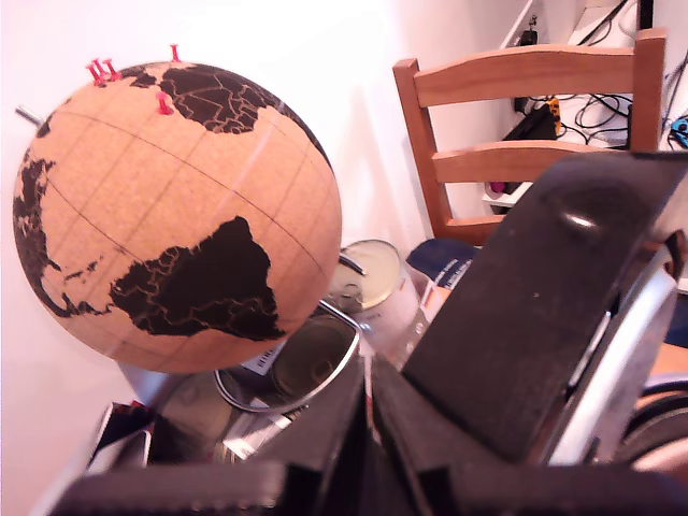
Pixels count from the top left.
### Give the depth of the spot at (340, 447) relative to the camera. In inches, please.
The spot at (340, 447) sits about 3 in away.

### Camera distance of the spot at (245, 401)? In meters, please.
Close to 0.47 m.

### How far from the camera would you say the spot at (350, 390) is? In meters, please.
Roughly 0.11 m.

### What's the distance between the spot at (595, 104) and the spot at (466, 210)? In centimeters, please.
Around 72 cm, point to point.

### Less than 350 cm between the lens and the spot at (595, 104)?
yes

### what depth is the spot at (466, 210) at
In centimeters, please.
I'd estimate 106 cm.

